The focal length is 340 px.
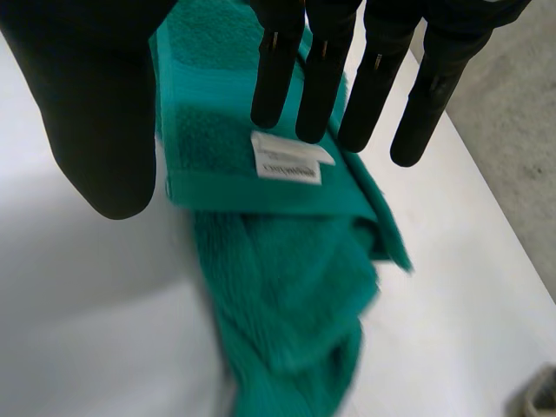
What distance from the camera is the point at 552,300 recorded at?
0.586 metres

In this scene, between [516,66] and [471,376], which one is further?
[516,66]

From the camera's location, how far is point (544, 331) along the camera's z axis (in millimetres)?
497

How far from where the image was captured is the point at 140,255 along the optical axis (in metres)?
0.206

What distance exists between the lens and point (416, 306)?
0.328m

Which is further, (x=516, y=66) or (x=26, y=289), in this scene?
(x=516, y=66)

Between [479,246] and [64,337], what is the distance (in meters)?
0.499

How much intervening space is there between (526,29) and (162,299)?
2.237 ft

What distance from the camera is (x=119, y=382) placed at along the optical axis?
0.175 meters

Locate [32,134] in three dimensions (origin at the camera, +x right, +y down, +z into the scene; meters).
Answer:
(-0.144, -0.043, 0.202)

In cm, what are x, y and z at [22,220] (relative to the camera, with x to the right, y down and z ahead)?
(-13.6, 0.8, 18.2)

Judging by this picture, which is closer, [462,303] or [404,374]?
[404,374]

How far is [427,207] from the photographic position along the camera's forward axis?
420 millimetres

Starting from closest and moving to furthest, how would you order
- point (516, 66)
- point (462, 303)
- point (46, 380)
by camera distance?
point (46, 380), point (462, 303), point (516, 66)

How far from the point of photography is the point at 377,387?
26.3 cm

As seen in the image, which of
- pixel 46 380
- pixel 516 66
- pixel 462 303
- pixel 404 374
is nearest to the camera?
pixel 46 380

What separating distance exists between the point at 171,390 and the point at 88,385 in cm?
4.2

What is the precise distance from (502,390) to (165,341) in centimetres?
36.4

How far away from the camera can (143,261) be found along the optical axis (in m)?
0.206

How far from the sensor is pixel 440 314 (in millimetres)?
345

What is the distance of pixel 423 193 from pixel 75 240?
384 millimetres

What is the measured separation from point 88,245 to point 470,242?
1.500 ft

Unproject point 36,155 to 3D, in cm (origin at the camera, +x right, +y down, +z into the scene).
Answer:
(-13.9, -2.9, 19.8)
